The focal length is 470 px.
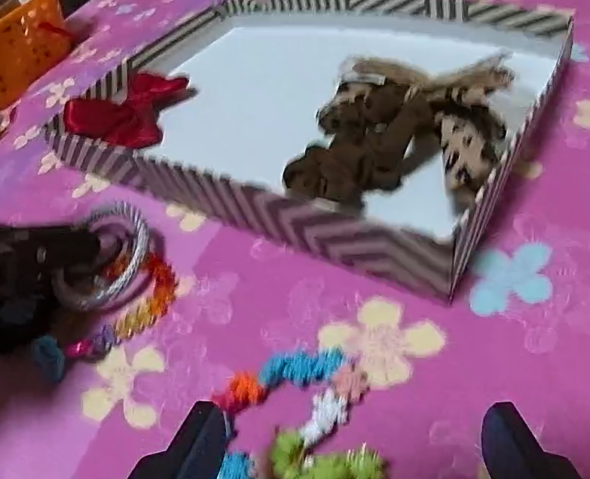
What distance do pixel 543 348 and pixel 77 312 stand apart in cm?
21.8

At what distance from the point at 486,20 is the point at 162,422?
31.9cm

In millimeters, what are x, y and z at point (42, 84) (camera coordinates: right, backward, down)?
(-361, -568, -227)

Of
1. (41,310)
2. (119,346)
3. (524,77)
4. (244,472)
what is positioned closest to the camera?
(244,472)

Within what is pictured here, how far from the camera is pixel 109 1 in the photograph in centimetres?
74.6

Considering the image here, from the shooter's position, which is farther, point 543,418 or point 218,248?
point 218,248

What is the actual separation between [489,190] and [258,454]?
0.126 m

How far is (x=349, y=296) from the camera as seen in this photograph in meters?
0.186

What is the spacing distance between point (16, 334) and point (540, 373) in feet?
0.818

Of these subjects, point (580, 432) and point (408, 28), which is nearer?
point (580, 432)

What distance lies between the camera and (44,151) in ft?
1.278

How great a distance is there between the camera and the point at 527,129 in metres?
0.181

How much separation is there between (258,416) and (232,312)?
0.050 meters

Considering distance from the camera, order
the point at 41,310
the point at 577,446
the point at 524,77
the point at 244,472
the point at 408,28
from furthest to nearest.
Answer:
the point at 408,28
the point at 524,77
the point at 41,310
the point at 244,472
the point at 577,446

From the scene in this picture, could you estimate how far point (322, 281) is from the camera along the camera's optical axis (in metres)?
0.195

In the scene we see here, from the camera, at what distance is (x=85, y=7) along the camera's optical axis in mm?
749

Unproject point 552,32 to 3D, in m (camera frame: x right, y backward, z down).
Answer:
(0.168, -0.258, -0.147)

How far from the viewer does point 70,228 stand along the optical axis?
0.224m

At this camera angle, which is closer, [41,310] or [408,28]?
[41,310]

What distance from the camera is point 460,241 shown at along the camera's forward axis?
5.93 inches

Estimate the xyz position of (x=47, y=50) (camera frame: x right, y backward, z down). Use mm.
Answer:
(-383, -601, -298)

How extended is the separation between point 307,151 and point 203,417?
15.1 centimetres

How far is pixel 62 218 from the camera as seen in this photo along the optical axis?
0.966ft
